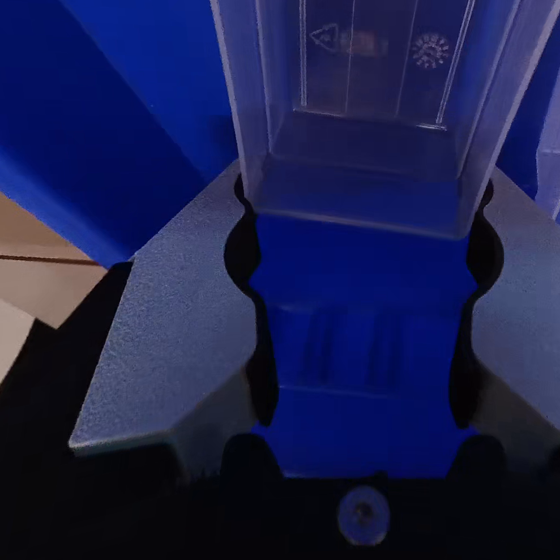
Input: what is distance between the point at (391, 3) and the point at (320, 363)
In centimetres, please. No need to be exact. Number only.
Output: 11
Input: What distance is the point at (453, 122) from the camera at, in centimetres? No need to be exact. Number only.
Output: 12
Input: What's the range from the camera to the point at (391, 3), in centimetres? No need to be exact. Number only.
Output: 10
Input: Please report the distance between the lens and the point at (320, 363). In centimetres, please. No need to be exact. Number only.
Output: 16
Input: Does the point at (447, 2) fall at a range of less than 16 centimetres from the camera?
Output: Yes
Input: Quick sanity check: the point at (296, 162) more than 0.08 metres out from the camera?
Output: Yes
